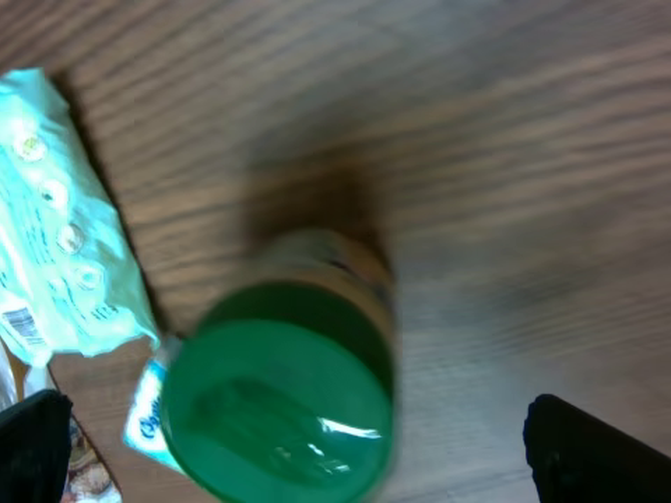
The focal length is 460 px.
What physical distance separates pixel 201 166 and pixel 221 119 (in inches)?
0.84

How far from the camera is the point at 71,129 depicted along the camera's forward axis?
174 mm

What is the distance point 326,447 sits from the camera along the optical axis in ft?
0.392

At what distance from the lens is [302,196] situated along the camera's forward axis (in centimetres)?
18.5

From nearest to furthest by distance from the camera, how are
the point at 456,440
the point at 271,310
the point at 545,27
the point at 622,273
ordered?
the point at 271,310, the point at 545,27, the point at 622,273, the point at 456,440

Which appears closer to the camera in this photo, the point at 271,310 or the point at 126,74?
the point at 271,310

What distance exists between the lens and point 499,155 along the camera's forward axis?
17.2cm

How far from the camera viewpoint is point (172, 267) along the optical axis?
0.661 feet

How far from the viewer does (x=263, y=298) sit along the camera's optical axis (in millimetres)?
123

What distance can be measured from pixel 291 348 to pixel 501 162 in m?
0.110

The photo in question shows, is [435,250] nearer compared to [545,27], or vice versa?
[545,27]

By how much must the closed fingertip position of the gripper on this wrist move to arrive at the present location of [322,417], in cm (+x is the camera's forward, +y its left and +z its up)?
(2.2, -0.2, -0.8)

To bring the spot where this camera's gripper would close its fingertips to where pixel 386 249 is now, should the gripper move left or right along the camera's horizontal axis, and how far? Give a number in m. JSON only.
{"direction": "right", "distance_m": 0.026}

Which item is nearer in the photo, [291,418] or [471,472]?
[291,418]

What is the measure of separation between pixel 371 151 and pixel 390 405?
9.8 cm

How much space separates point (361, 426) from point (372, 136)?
0.106m

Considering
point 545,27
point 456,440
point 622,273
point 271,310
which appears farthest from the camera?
point 456,440

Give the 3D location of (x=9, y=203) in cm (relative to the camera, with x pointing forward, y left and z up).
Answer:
(17.5, 13.2, 2.0)

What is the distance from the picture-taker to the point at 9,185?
172mm

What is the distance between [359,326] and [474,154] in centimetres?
8.7

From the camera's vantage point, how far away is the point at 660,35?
15.5 centimetres

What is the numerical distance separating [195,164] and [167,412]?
0.102 m

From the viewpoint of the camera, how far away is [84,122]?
0.184 m

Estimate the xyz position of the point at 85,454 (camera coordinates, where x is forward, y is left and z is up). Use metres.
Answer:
(0.238, 0.136, -0.111)

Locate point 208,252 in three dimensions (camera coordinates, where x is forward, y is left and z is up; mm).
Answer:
(197, 56, 0)

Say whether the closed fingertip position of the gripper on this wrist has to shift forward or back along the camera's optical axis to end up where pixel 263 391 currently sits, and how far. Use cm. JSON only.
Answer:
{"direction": "forward", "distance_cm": 2.2}

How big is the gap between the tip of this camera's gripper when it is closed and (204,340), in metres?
0.038
